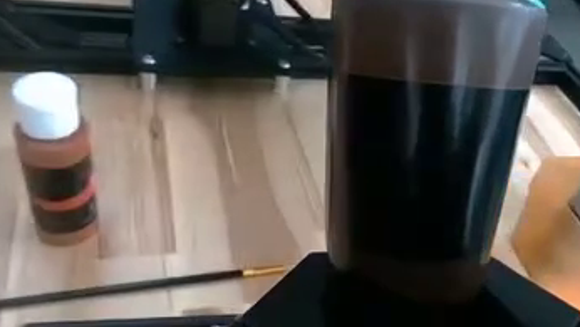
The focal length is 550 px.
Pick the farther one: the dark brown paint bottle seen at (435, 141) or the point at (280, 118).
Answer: The point at (280, 118), by depth.
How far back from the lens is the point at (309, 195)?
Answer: Estimated at 38.5 cm.
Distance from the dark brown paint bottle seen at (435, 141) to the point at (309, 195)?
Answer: It comes to 31.2 cm.
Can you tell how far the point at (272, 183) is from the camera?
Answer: 38.7 cm or so.
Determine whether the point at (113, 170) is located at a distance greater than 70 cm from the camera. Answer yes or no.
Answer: No
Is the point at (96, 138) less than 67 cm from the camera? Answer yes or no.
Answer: Yes
